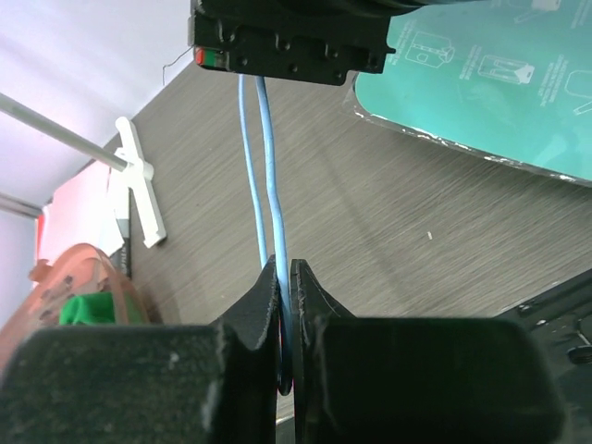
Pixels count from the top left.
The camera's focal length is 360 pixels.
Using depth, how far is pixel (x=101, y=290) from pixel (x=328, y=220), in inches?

16.7

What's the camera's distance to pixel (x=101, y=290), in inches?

24.2

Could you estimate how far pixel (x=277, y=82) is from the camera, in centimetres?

59.6

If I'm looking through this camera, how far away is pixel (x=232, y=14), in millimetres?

114

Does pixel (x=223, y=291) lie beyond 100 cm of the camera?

No

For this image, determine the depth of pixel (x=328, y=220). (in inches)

17.9

